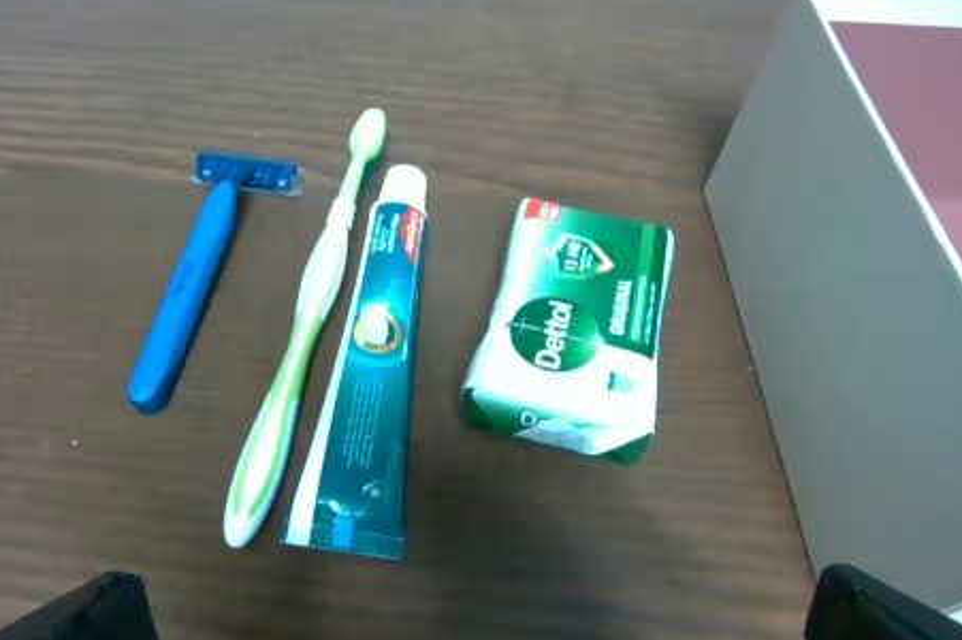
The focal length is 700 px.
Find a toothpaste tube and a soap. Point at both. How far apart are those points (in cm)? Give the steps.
Toothpaste tube: pixel (346, 500), depth ≈ 19.9 cm
Soap: pixel (559, 382), depth ≈ 20.3 cm
Difference in the image plane ≈ 7.0 cm
Depth difference = 20.3 - 19.9 = 0.4 cm
Total distance = √(difference in the image plane² + depth difference²) = √(7.0² + 0.4²) = 7.0 cm
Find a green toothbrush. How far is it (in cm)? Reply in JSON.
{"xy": [261, 464], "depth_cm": 20.4}
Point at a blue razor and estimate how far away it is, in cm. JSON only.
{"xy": [233, 173], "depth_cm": 27.4}
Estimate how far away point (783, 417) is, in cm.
22.5
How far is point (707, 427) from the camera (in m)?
0.231
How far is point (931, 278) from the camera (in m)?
0.157
